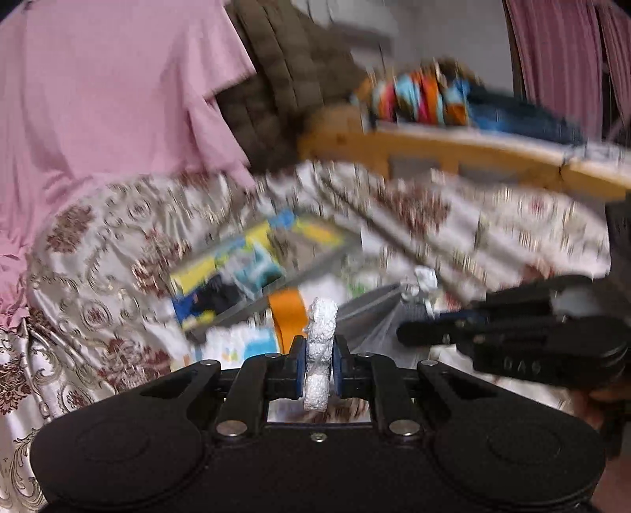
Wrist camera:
quick check: the white crinkled wad at pixel (322, 347) or point (231, 212) closer to cam? Use a full sentence. -> Checking the white crinkled wad at pixel (322, 347) against point (231, 212), the one with less depth is the white crinkled wad at pixel (322, 347).
depth of point (210, 220)
Use a full sentence. -> The camera is separated from point (210, 220) by 26.0 inches.
point (135, 380) vs point (428, 67), which is further away
Use a full sentence. -> Between point (135, 380) and point (428, 67), the greater distance from the camera belongs to point (428, 67).
